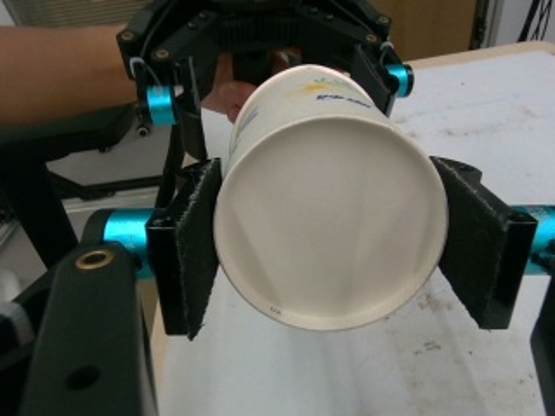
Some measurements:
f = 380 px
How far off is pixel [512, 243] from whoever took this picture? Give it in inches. I'd estimate 2.7 in.
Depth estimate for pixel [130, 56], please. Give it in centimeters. Maybe 16.6 cm.
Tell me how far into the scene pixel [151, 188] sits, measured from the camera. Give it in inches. The camera is 59.6 in from pixel [151, 188].
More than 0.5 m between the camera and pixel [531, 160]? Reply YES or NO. NO
